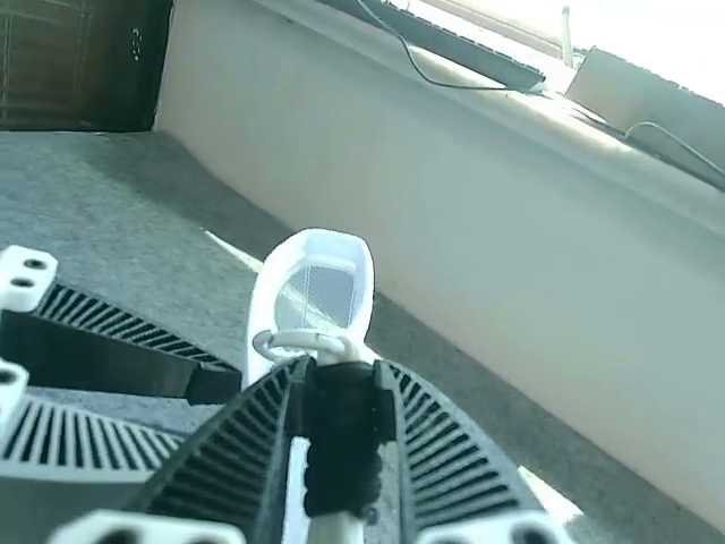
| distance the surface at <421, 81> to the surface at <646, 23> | 50.5cm |
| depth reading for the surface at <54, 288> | 15.3cm |
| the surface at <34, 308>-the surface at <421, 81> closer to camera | the surface at <34, 308> |
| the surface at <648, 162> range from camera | 40.9cm |
